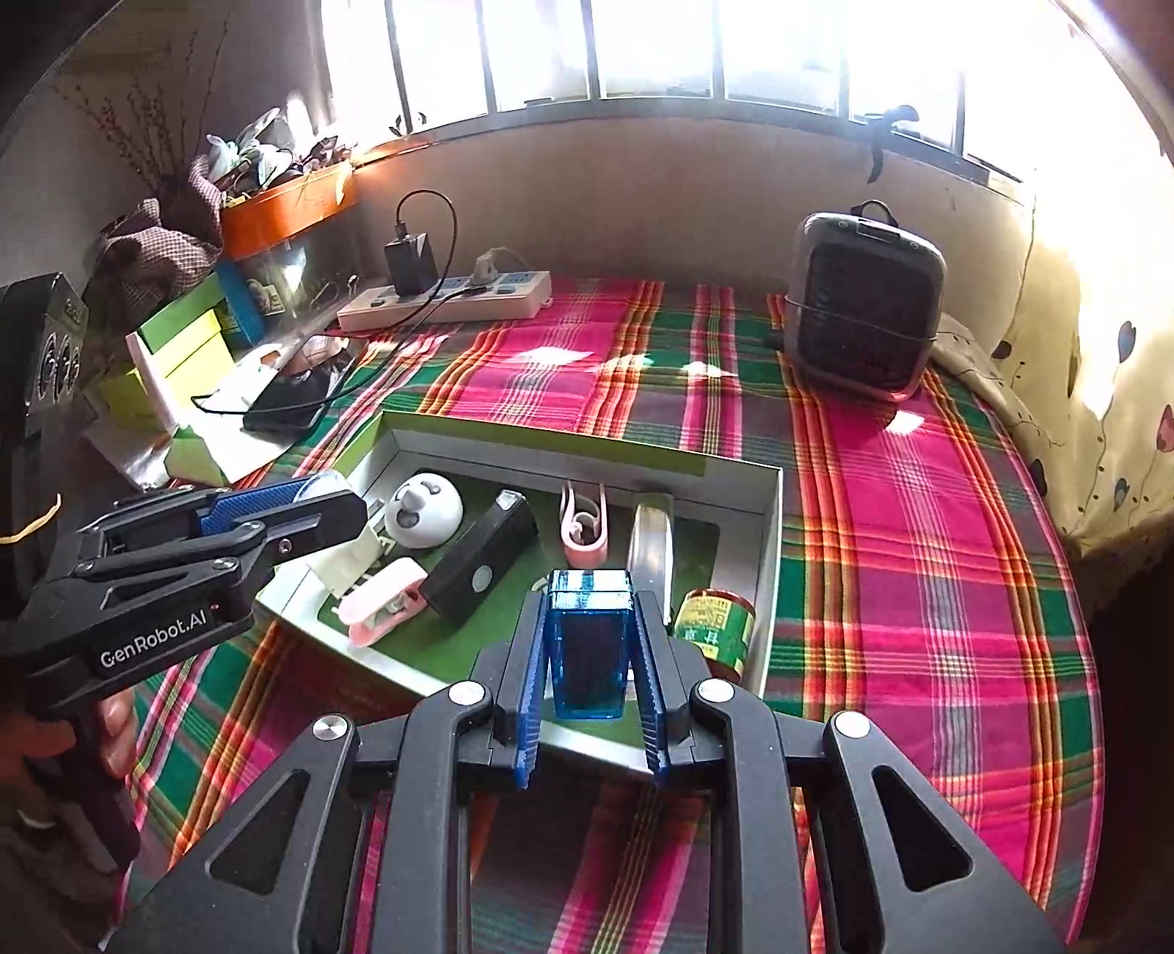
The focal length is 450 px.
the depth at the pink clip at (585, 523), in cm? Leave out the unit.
22.3
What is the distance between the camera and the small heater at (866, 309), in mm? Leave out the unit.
249
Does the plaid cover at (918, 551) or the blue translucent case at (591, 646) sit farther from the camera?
plaid cover
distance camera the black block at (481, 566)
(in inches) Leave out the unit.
7.8
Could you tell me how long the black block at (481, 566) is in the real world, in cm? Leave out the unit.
6.7
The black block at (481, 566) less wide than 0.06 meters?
yes
